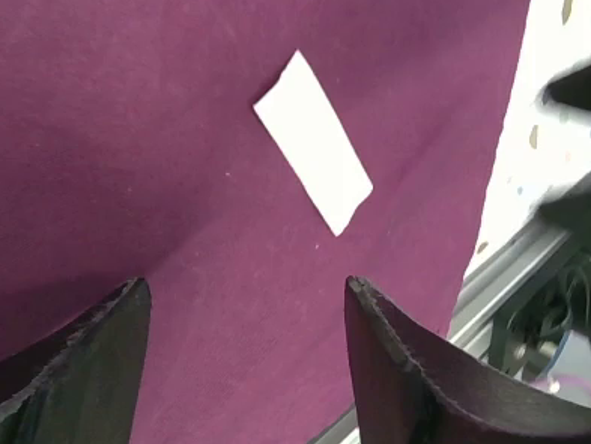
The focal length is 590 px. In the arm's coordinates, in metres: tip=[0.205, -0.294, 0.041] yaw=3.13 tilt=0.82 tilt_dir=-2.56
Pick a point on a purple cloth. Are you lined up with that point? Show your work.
Purple cloth: at (45, 15)
Going straight down, the gripper lands at: (185, 246)
Error right in the image: about -0.031 m
Error up in the image: about 0.067 m
Image right, in the arm's axes = (cos(yaw), sin(yaw)) = (cos(3.13), sin(3.13)) = (-1.000, 0.012)
Image up, in the arm's axes = (-sin(yaw), cos(yaw)) = (-0.012, -1.000)
Move = error right * image right + error up * image up = -0.031 * (-1.000, 0.012) + 0.067 * (-0.012, -1.000) = (0.030, -0.067) m
Goal = tip + move = (0.205, -0.294) + (0.030, -0.067) = (0.235, -0.361) m
Length of the move = sqrt(0.030^2 + (-0.067)^2) = 0.073 m
Lined up (within 0.02 m)? 0.073 >= 0.02, so no
